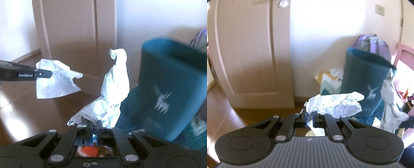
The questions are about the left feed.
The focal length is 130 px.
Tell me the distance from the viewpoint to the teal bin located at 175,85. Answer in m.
0.250m
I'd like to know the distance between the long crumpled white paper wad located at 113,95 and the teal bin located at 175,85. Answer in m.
0.188m
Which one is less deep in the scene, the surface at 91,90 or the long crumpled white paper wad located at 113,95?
The long crumpled white paper wad located at 113,95
